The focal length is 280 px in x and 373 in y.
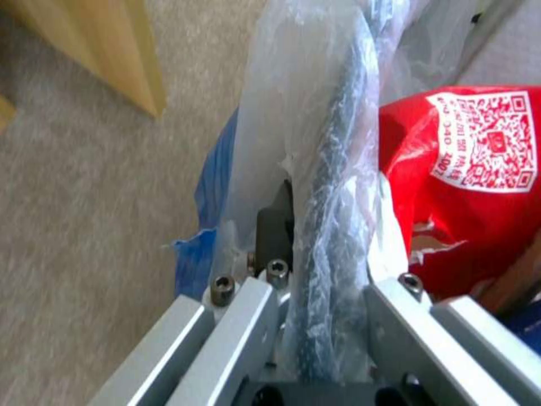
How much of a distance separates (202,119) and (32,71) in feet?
0.764

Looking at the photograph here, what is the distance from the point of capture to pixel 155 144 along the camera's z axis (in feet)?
1.311

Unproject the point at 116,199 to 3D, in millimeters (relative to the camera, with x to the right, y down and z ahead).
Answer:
(-213, -2, 376)

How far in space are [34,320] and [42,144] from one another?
17.1 centimetres

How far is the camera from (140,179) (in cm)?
38.8

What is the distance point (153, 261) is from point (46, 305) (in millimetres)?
130

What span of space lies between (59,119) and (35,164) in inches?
2.16

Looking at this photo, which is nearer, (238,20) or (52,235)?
(52,235)

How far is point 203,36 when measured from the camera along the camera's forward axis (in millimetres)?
439

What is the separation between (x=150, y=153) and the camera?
39.6cm

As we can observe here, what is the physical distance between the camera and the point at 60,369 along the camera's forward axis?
33.3 cm

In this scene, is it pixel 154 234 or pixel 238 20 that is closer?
pixel 154 234

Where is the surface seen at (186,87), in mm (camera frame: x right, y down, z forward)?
(-130, -133, 422)

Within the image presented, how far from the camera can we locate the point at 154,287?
371mm

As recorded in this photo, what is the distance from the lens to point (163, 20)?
43.1 cm

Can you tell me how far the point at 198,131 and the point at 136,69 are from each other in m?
0.116

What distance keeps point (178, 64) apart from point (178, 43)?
26 millimetres

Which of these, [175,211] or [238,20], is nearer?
[175,211]

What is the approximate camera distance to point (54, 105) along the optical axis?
0.375 meters

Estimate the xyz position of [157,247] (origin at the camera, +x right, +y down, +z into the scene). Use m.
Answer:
(-0.157, 0.047, 0.379)

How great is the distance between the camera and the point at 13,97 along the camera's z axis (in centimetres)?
36.6
